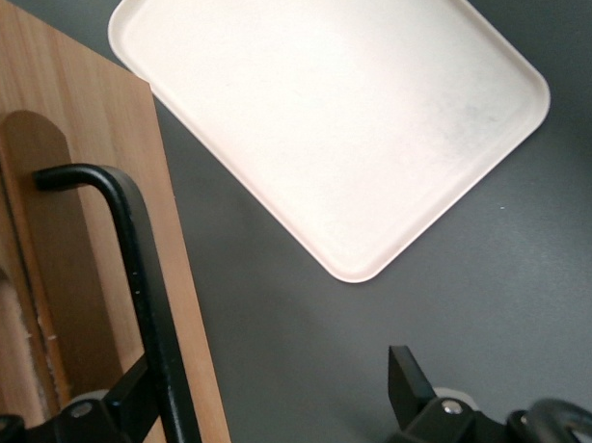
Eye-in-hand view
Quick one: depth of point [190, 27]? Answer: Around 0.384 m
Range to point [161, 169]? Answer: Around 0.254 m
Which is farther out, point [186, 419] or point [224, 13]? Answer: Point [224, 13]
What's the spatial distance between point [161, 169] and point [224, 13]? Answer: Around 0.217 m
Going by depth from the camera, is point [67, 438] the nearer one relative to point [520, 127]? True or false? Answer: True
how far apart point [520, 127] and point [157, 56] Answer: Around 0.371 m
If I'm looking through this camera, how far away is point [157, 56]? Answer: Around 0.391 m
Checking: how far is point [186, 419] from point [67, 438]? Answer: Around 0.042 m
